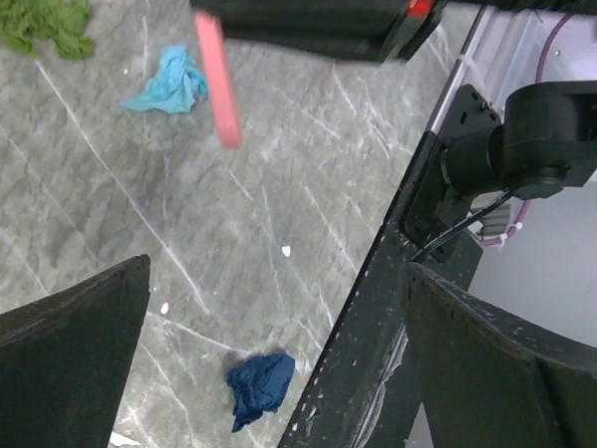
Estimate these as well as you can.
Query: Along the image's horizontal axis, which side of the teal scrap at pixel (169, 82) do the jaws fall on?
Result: Right.
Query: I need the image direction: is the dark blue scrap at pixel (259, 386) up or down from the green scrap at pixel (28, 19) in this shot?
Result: Down.
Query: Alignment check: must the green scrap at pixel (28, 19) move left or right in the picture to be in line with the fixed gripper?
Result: Right.
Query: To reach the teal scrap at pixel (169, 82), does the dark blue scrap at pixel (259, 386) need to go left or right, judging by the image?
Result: Left.
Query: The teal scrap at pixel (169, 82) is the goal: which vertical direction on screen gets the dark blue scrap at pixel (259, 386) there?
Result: Up.
